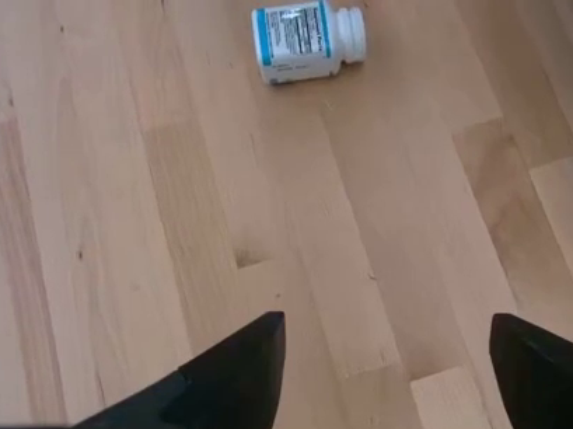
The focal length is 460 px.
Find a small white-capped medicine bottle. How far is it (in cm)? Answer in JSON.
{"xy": [310, 35], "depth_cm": 33.8}
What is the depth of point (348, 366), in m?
0.326
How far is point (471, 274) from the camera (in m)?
0.339
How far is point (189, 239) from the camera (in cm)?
34.6
